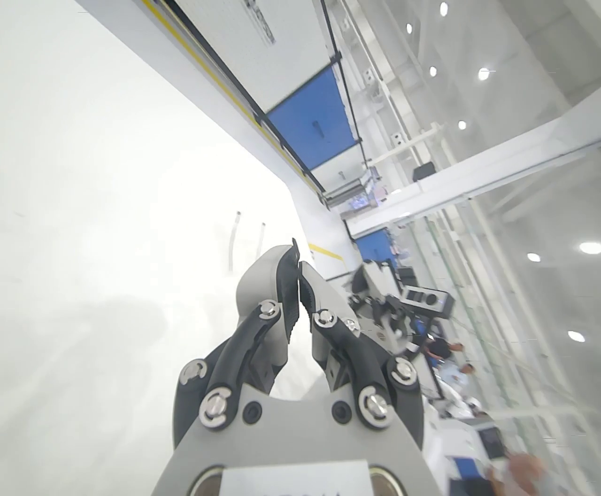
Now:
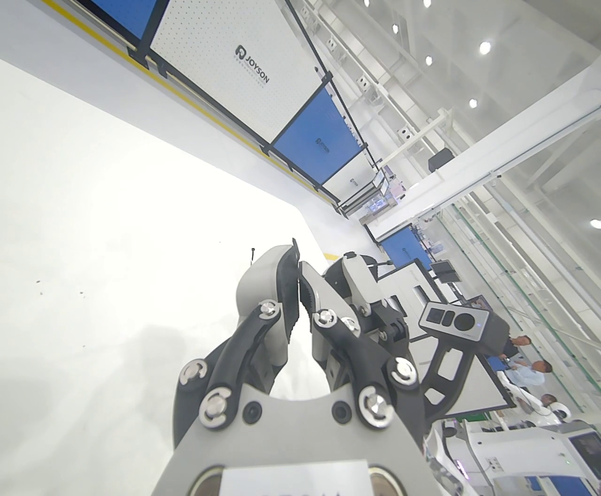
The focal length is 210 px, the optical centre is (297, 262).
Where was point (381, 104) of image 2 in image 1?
[381, 103]
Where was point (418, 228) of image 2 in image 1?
[391, 233]
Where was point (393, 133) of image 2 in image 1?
[387, 136]
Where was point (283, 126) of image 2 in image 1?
[281, 97]
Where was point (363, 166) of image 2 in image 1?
[354, 161]
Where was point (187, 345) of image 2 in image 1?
[156, 302]
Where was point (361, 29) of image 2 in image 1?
[377, 20]
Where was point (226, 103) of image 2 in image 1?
[224, 55]
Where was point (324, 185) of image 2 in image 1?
[312, 171]
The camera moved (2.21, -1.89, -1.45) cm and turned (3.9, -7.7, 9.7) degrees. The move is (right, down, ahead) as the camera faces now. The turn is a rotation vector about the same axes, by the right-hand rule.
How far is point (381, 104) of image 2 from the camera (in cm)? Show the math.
In image 1: (381, 103)
Lens distortion: small
Without the rotation = (381, 103) rotated by (-3.9, 7.7, -9.7) degrees = (382, 103)
Shift in x = 382 − 381 = 1 px, too small to triangulate
Depth ≈ 481.1 cm
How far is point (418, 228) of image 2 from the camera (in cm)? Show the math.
In image 1: (391, 233)
Lens distortion: small
Without the rotation = (391, 233) rotated by (-3.9, 7.7, -9.7) degrees = (420, 227)
Shift in x = 420 − 418 = 2 px, too small to triangulate
Depth ≈ 455.6 cm
